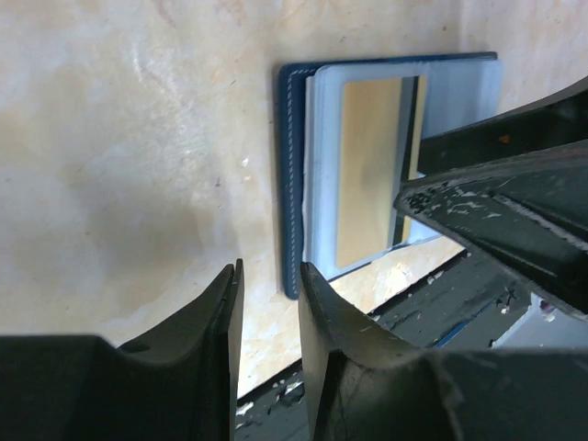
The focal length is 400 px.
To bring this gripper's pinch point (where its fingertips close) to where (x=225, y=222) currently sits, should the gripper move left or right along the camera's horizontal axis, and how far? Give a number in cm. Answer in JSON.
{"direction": "left", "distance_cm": 1.8}

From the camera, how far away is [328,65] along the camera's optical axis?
0.15m

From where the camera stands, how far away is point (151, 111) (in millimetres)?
126

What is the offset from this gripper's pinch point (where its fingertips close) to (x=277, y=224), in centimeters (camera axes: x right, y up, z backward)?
(0.1, 1.8, -2.5)

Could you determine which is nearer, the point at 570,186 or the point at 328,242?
the point at 570,186

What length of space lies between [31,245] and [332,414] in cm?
10.1

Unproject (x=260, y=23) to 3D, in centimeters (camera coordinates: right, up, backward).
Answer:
(-1.2, 7.1, -14.2)

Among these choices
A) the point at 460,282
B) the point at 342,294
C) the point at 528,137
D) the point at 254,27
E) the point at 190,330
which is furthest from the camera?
the point at 460,282

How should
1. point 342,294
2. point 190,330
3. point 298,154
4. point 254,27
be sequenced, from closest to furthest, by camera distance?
point 190,330
point 254,27
point 298,154
point 342,294

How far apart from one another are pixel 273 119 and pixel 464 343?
0.856ft

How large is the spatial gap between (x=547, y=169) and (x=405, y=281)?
0.421 ft

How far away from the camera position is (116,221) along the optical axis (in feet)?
0.42

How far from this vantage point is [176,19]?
0.12 metres

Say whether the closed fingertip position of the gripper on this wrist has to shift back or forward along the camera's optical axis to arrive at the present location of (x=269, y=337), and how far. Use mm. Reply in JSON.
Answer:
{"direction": "forward", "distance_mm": 43}

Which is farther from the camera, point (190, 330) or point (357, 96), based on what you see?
point (357, 96)

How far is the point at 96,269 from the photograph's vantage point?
0.423 ft

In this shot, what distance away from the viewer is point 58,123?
0.11 metres

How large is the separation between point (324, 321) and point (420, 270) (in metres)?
0.19

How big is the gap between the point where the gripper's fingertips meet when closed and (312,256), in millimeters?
33

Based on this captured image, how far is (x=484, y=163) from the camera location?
15.2 centimetres

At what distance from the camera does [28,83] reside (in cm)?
10.3

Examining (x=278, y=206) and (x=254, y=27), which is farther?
(x=278, y=206)

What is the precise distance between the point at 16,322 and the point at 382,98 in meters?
0.16

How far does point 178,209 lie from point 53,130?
0.156 feet

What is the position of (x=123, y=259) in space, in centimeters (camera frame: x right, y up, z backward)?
(-5.9, -1.4, -13.4)

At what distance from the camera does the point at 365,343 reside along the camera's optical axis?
0.08 m

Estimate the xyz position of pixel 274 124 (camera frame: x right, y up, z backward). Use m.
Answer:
(-0.008, 0.038, -0.158)
